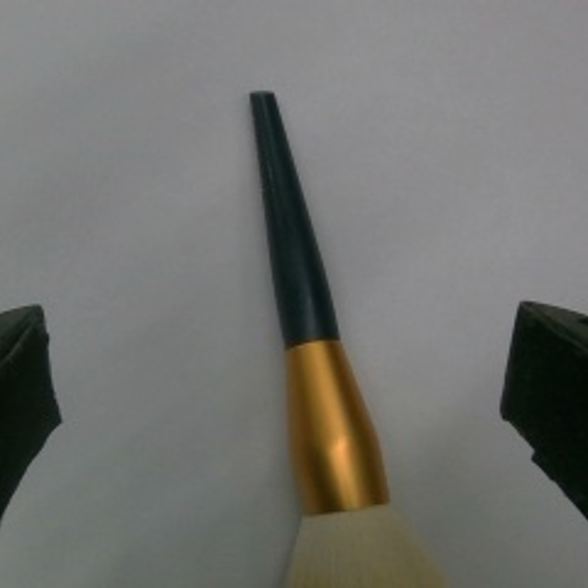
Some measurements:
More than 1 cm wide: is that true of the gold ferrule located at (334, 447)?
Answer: Yep
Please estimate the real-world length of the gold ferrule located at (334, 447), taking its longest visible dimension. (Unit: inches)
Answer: 1.9 in
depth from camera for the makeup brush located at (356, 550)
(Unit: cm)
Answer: 14.7 cm
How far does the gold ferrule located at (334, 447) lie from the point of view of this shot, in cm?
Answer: 15.3 cm
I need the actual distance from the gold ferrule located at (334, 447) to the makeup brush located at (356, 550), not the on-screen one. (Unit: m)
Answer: 0.028 m
